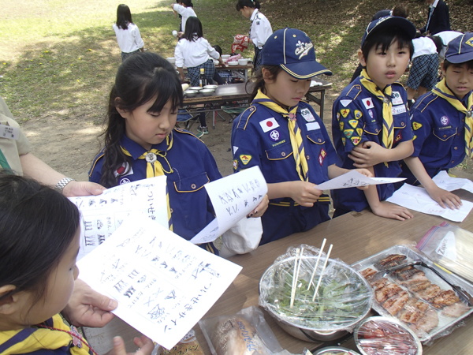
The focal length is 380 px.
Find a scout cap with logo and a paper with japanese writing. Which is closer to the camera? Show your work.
Scout cap with logo: pixel (292, 54), depth ≈ 105.2 cm
Paper with japanese writing: pixel (156, 278), depth ≈ 74.0 cm
Compare the depths: 74.0 < 105.2
Closer: paper with japanese writing
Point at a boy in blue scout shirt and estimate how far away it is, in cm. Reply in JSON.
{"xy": [287, 137], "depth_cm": 114.2}
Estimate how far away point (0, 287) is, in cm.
55.1
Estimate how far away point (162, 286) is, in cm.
73.1
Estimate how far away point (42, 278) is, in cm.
59.3
